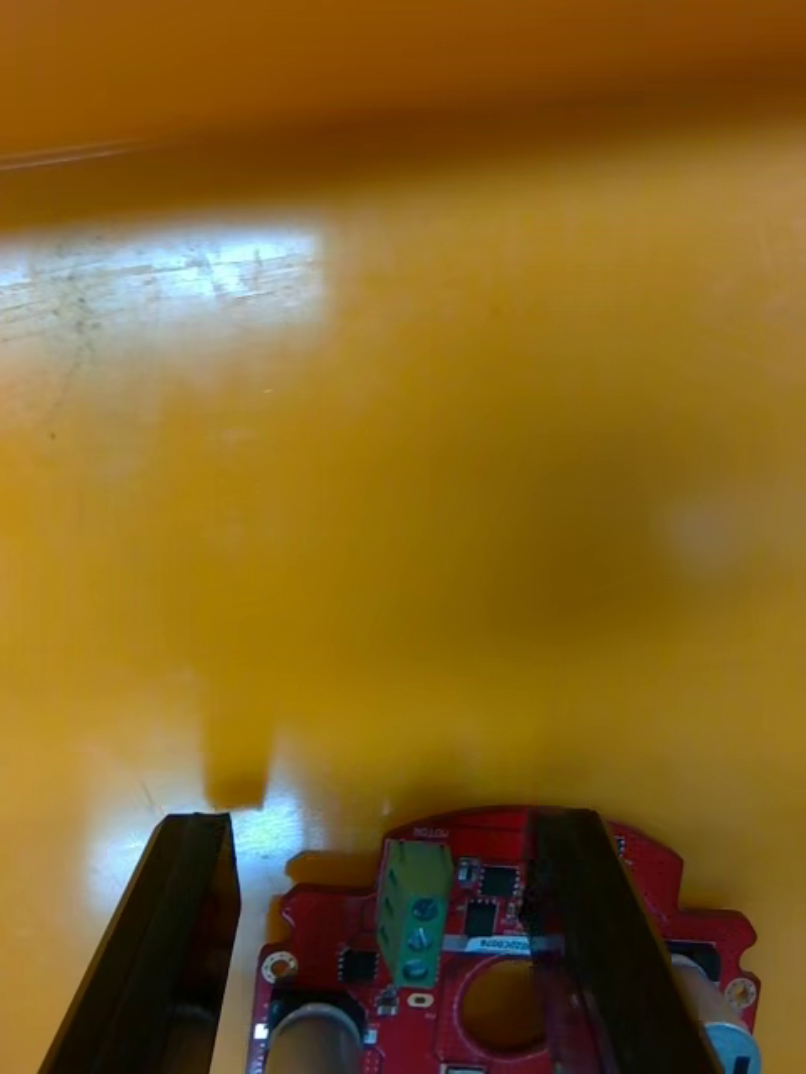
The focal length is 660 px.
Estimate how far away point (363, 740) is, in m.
0.112
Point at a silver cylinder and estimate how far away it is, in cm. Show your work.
Location: (311, 1037)
Endpoints: (271, 1038), (360, 1038)
Size in pixels = 360 - 271 = 89 px
True size: about 1.5 cm
Distance = focal length * true size / size in pixels = 660 * 1.5 / 89 = 11.1 cm
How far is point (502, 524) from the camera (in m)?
0.103
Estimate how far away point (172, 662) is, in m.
0.107
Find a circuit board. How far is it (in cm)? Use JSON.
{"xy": [328, 942], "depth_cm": 11.4}
